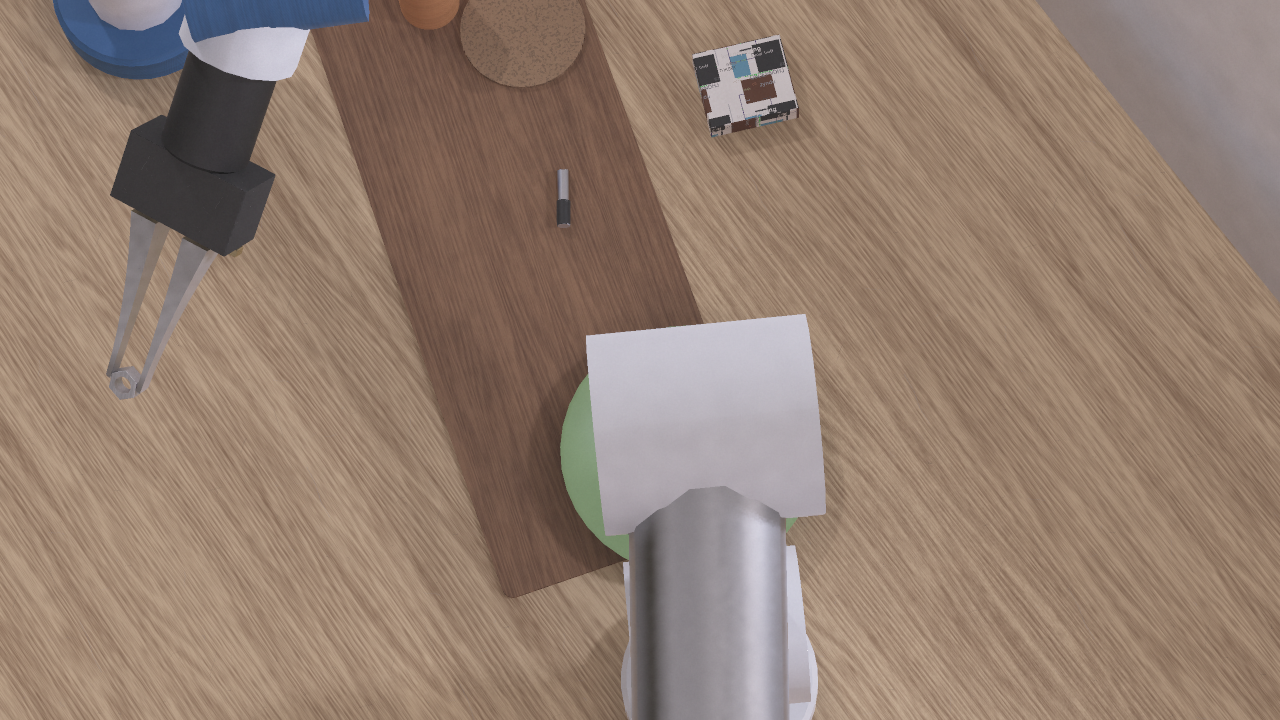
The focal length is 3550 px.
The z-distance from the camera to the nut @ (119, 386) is 236 centimeters.
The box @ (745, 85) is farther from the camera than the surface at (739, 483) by 85 centimeters.
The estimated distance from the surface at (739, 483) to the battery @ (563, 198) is 86 centimeters.
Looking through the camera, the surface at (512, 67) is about 272 centimeters away.
